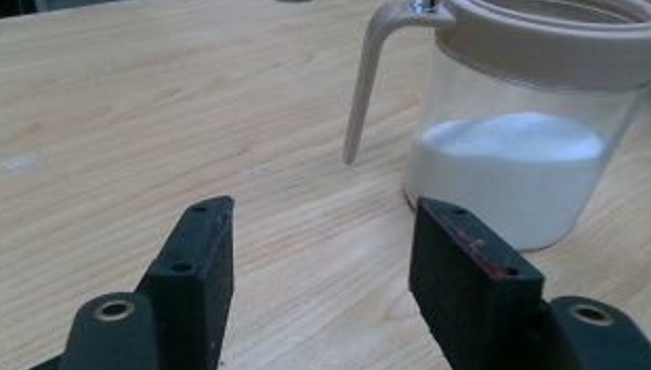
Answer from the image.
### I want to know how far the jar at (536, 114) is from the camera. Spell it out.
seven inches

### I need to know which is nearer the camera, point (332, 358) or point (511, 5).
point (332, 358)

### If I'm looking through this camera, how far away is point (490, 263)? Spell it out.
three inches

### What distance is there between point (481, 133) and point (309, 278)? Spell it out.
three inches

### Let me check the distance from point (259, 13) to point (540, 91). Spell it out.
fourteen inches

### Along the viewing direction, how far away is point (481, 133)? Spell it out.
seven inches

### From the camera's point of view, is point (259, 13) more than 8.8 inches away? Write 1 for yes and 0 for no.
1

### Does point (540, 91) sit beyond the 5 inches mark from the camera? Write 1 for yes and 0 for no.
1

